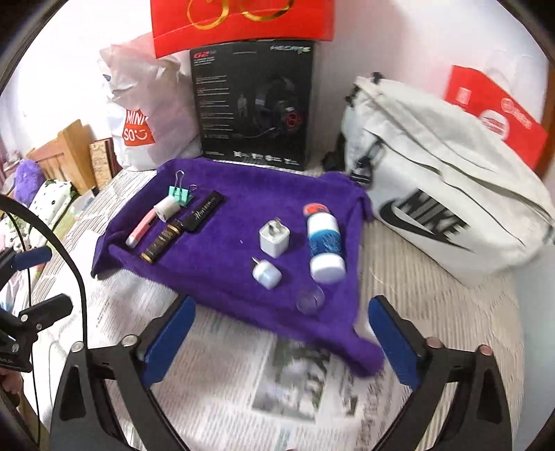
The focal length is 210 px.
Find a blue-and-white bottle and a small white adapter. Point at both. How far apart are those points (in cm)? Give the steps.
Blue-and-white bottle: pixel (324, 243), depth ≈ 22.3 cm
Small white adapter: pixel (266, 273), depth ≈ 21.4 cm
Difference in the image plane ≈ 6.8 cm
Depth difference = 22.3 − 21.4 = 0.9 cm
Total distance = √(difference in the image plane² + depth difference²) = √(6.8² + 0.9²) = 6.9 cm
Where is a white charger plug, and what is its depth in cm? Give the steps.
Location: (273, 238)
Edge pixels: (262, 226), (286, 250)
Size in pixels = √((286 − 262)² + (250 − 226)²) = 34 px
Physical size ≈ 3.8 cm
Distance from the camera = focal length × physical size / size in pixels = 210 × 3.8 / 34 = 23.5 cm
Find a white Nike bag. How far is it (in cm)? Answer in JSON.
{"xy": [451, 194], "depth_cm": 19.1}
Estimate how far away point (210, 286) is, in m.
0.224
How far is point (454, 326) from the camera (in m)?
0.188
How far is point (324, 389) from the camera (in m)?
0.160
